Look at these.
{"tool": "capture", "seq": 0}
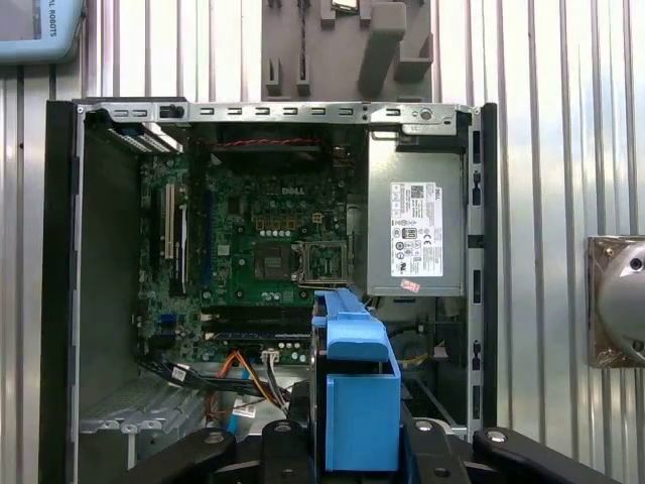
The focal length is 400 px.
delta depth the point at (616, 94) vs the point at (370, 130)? 163 mm.
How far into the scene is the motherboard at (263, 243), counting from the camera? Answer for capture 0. 469 mm.
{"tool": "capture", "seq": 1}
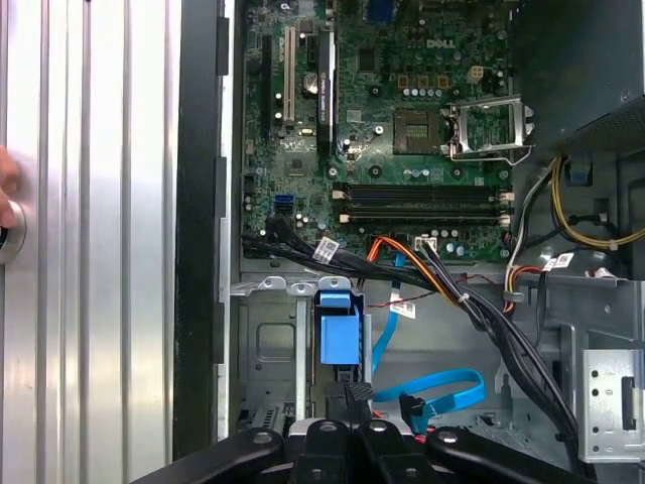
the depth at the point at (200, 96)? 206 mm.
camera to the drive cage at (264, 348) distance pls 372 mm.
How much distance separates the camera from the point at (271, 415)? 341 mm.
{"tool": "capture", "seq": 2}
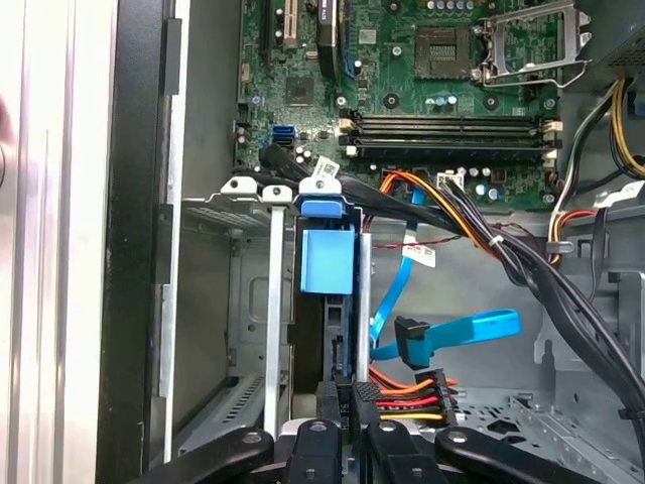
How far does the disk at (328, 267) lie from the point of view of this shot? 164 mm.
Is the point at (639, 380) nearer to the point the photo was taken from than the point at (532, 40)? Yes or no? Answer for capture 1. Yes.
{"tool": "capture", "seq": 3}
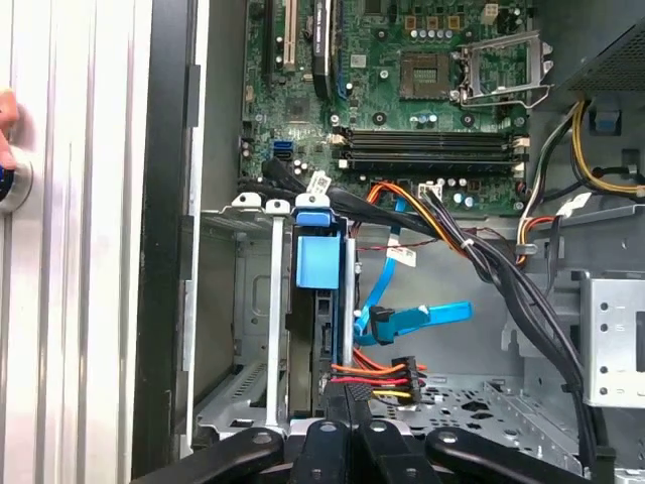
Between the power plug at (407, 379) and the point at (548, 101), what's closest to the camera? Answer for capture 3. The power plug at (407, 379).
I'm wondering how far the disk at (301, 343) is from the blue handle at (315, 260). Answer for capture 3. 44 mm.
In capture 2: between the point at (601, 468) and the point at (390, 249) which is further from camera The point at (390, 249).
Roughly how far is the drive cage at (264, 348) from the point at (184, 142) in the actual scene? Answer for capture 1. 224 mm.
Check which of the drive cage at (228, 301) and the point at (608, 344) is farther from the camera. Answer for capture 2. The drive cage at (228, 301).
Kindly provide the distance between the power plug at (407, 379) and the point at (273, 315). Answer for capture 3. 78 mm.
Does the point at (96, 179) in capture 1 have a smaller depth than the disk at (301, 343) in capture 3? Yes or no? No.
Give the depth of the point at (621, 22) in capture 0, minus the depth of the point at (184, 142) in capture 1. 293 mm.
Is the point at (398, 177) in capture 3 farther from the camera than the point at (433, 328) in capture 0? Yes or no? No.
